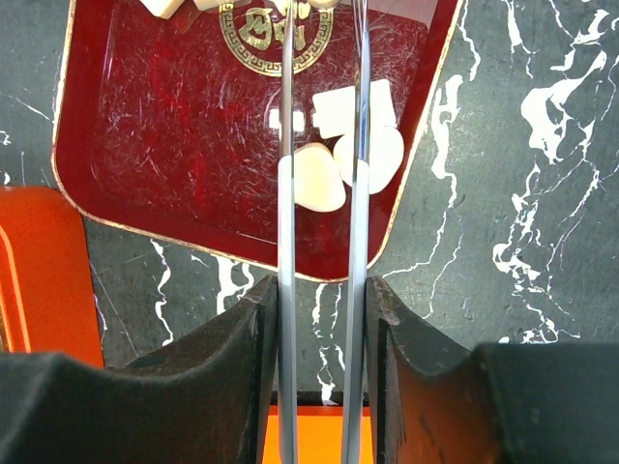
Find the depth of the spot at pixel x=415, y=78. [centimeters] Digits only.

20.4

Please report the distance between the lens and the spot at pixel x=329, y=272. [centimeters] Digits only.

21.6

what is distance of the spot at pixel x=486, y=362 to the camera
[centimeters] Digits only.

3.7

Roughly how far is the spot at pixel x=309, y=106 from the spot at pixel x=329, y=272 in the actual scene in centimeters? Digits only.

8.5

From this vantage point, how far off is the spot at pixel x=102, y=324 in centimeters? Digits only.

25.2

